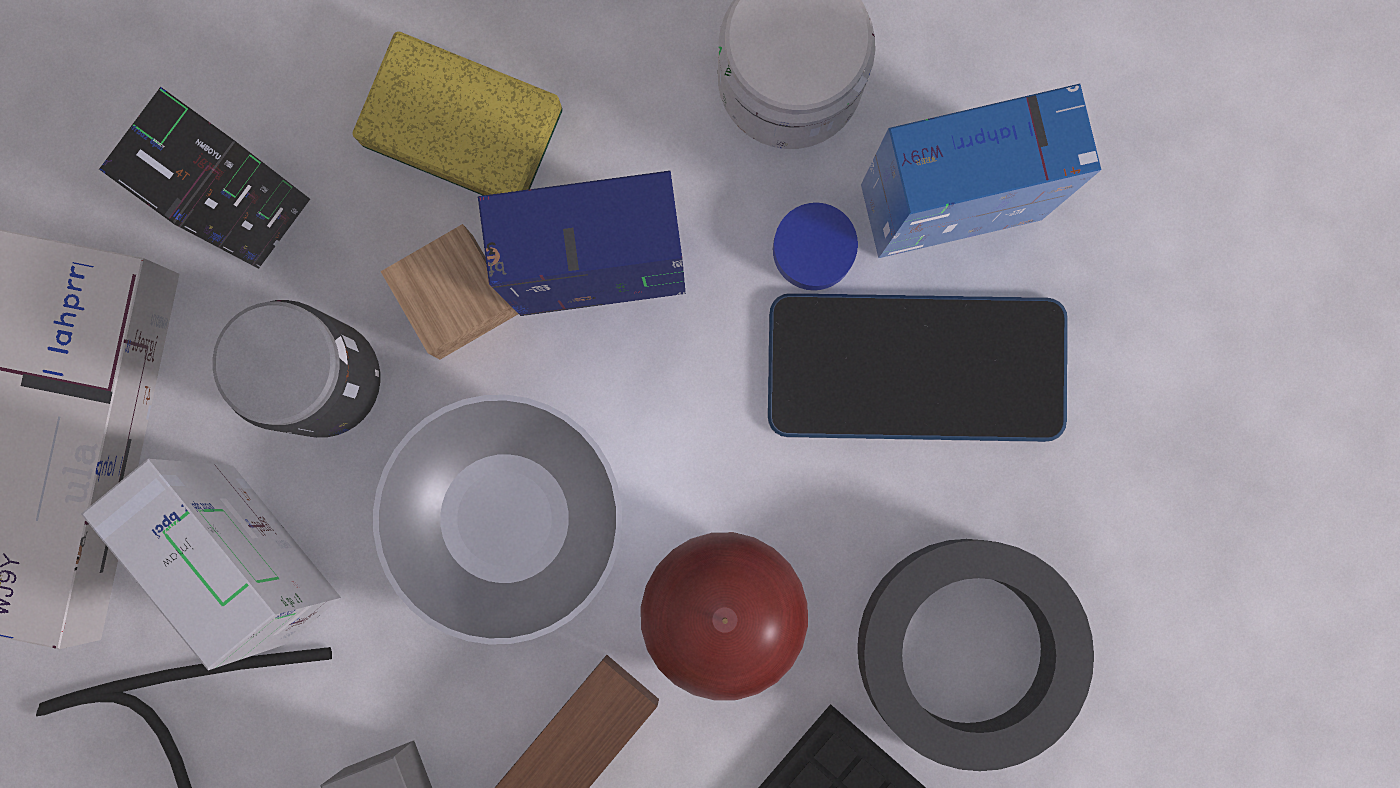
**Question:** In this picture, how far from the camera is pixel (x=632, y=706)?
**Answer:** 104.2 centimeters

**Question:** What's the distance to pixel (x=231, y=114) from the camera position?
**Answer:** 110.0 centimeters

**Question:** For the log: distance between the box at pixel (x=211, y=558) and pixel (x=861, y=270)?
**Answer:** 37.1 centimeters

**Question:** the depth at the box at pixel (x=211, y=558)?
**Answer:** 92.0 centimeters

